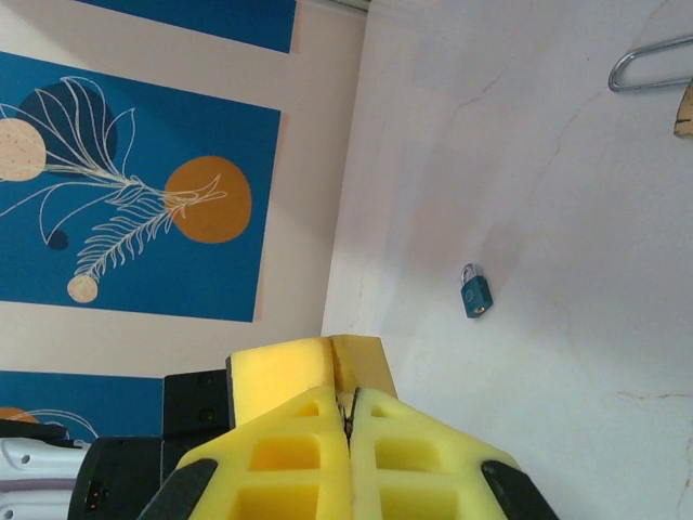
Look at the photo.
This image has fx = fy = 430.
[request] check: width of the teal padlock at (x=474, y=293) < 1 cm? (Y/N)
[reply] N.
